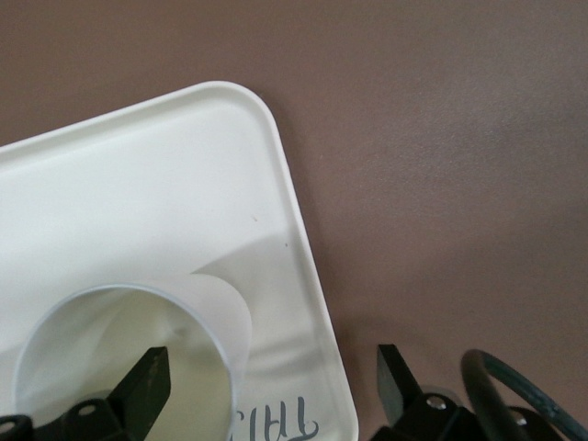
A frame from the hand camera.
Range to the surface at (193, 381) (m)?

0.189 m.

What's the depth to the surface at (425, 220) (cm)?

19.2 cm.

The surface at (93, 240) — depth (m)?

0.202 m.

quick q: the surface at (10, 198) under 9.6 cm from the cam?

No.

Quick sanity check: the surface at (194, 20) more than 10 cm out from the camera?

Yes.

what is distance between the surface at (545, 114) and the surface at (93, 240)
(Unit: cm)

25.8 cm.

